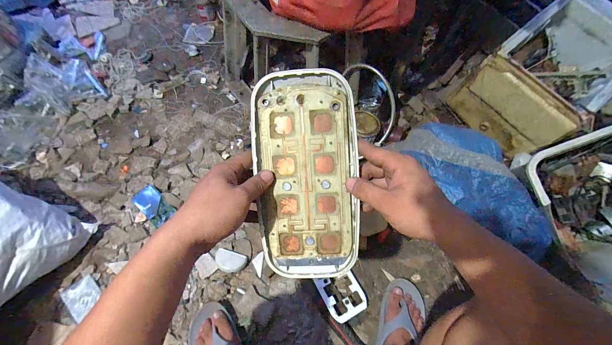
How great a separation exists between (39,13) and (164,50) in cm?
61.9

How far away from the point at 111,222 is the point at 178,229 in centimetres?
69.7

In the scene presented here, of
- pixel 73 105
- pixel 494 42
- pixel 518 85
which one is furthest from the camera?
pixel 494 42

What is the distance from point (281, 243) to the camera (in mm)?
329

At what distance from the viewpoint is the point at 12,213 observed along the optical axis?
0.586 metres

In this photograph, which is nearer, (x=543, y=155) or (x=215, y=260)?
(x=543, y=155)

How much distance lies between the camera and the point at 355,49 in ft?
2.625

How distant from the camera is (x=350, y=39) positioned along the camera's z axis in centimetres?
77.9

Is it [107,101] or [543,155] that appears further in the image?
[107,101]

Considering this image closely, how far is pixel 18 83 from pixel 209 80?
2.125 ft

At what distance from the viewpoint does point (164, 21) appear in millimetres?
1143

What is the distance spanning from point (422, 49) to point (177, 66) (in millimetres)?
944

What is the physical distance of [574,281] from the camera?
58.7 centimetres

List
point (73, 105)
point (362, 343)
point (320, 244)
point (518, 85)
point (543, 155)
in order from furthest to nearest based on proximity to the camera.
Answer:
point (73, 105)
point (518, 85)
point (362, 343)
point (543, 155)
point (320, 244)

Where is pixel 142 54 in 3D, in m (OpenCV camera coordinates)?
(-0.662, -0.477, 1.074)

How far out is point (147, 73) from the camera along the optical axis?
1.043 metres

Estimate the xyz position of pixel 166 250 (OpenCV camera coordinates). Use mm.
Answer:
(-118, 66, 223)

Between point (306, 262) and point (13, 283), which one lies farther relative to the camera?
point (13, 283)

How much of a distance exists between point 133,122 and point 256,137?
0.828m

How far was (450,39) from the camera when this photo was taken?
98.3cm

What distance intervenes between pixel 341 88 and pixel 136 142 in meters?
0.843

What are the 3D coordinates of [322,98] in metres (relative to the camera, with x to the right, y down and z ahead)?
(0.018, -0.084, 0.299)

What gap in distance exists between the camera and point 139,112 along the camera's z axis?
0.942m
